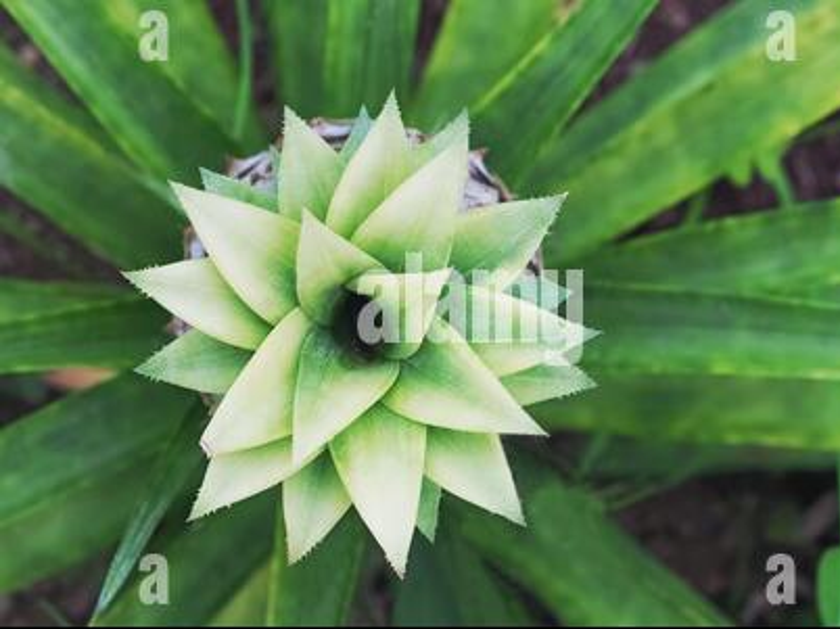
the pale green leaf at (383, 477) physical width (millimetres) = 22
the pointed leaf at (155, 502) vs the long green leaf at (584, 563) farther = long green leaf
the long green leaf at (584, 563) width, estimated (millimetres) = 42
